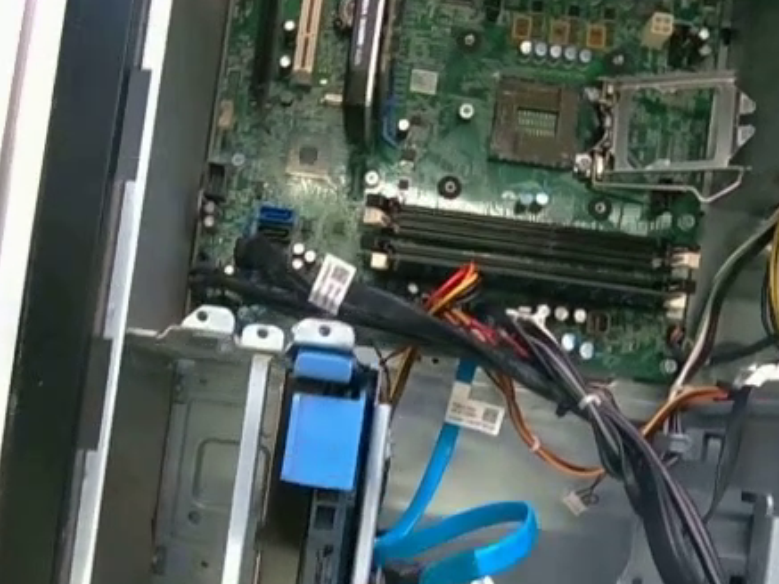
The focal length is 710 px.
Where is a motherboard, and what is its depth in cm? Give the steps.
Position in the image: (528, 120)
Opposite edges: (220, 93), (738, 179)
Apparent size = sqrt((738 - 220)^2 + (179 - 93)^2) = 525 px
Actual size: about 25.1 cm
Distance from the camera = focal length * actual size / apparent size = 710 * 25.1 / 525 = 33.9 cm
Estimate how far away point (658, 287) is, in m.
0.335
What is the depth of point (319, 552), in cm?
21.2
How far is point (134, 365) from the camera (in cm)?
28.9
